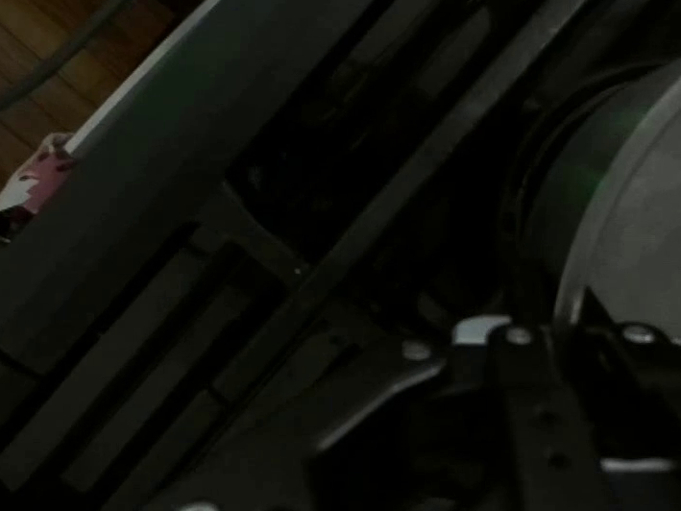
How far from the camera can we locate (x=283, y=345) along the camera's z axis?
0.735ft

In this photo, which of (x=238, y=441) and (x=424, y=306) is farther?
(x=424, y=306)

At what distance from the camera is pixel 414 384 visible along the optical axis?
4.41 inches

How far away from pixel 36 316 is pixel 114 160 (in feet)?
0.17

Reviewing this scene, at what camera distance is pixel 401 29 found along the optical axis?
245 mm

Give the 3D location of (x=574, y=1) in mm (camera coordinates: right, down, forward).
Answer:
(72, -79, 209)

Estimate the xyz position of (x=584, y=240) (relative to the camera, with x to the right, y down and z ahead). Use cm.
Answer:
(4.9, -0.3, 13.7)

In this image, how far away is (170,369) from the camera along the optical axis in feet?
0.87

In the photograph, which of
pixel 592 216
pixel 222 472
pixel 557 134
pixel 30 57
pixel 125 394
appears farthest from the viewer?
pixel 30 57

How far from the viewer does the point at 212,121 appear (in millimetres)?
216

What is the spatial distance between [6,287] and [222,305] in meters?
0.07

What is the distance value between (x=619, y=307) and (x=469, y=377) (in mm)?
99

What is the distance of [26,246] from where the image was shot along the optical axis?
22.3 cm

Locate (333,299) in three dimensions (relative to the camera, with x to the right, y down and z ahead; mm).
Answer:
(-2, 14, 225)

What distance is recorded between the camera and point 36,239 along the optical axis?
0.22 metres

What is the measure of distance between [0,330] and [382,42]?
152mm

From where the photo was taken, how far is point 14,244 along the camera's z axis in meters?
0.23

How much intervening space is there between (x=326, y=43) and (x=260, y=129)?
0.108 feet

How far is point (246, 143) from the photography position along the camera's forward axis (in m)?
0.22

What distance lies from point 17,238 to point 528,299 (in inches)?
6.28

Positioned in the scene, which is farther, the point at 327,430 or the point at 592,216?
the point at 592,216

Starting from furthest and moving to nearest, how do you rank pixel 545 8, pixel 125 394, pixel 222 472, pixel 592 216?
pixel 125 394, pixel 545 8, pixel 592 216, pixel 222 472

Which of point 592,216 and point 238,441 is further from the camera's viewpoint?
point 592,216
